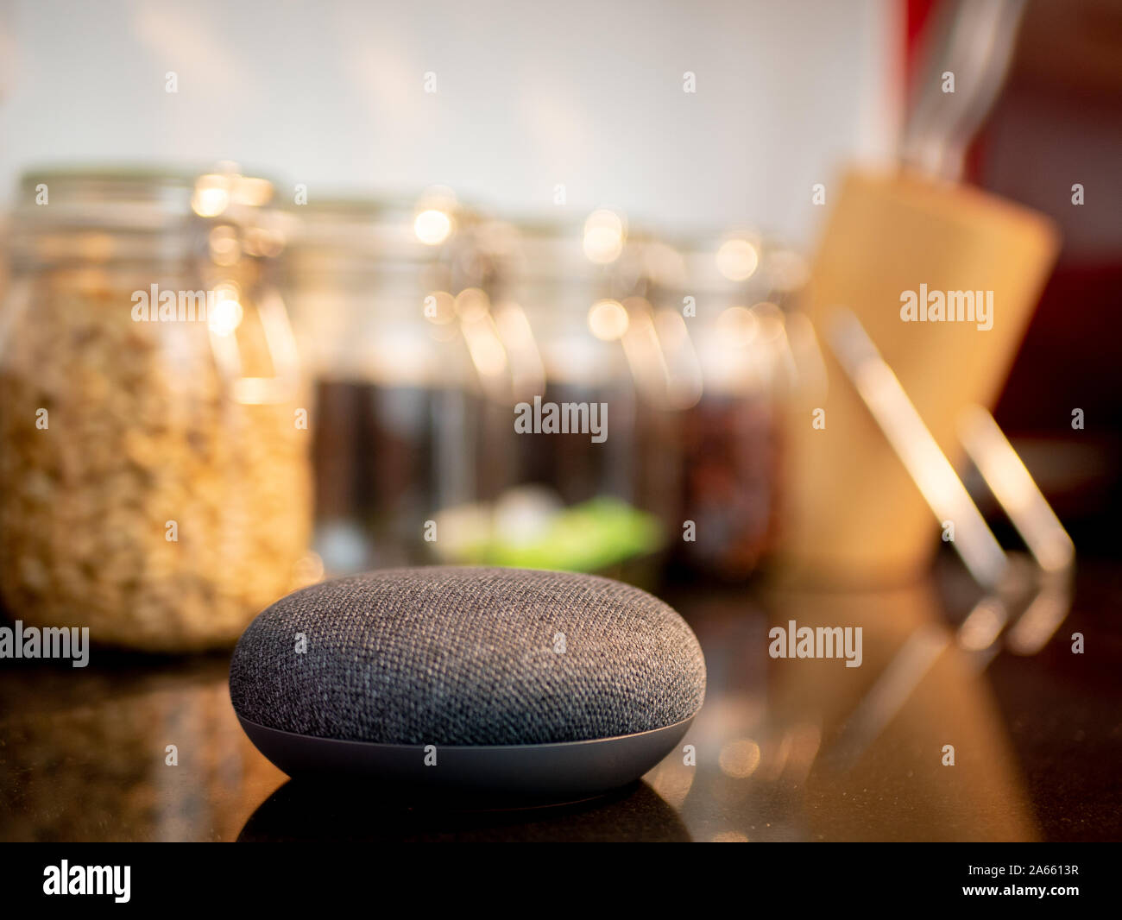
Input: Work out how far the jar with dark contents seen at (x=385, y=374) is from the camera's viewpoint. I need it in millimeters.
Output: about 604 millimeters
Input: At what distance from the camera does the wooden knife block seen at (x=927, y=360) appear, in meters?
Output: about 0.695 meters
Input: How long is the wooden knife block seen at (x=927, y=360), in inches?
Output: about 7.3 inches
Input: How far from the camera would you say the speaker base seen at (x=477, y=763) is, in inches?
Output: about 13.5 inches
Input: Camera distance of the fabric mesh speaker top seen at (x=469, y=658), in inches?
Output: about 13.6 inches
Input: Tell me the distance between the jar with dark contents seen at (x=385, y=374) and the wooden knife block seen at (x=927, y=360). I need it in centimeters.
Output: about 24.5 centimeters
